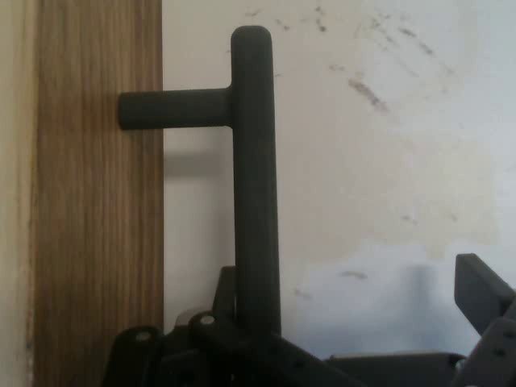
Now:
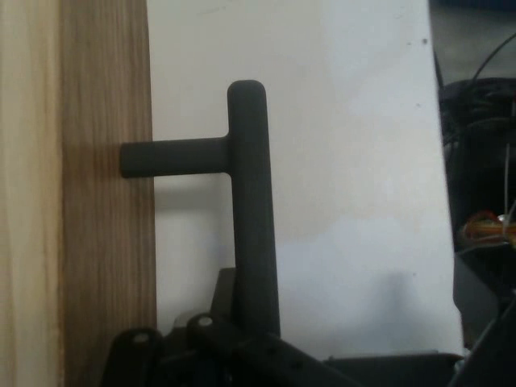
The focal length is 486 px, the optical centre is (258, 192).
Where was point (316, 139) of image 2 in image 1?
out of view
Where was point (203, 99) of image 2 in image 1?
out of view
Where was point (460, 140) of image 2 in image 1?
out of view
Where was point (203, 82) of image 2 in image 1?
out of view
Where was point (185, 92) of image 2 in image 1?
out of view
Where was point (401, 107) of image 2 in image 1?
out of view
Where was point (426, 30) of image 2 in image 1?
out of view
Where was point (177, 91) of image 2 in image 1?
out of view
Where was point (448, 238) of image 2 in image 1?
out of view
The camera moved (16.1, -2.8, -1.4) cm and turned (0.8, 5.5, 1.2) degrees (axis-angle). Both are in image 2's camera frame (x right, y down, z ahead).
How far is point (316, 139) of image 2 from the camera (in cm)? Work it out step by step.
Same point in image 1: out of view, so can't triangulate
Estimated depth: about 25.4 cm
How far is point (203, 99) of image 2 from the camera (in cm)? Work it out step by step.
Same point in image 1: out of view, so can't triangulate
Estimated depth: about 25.7 cm
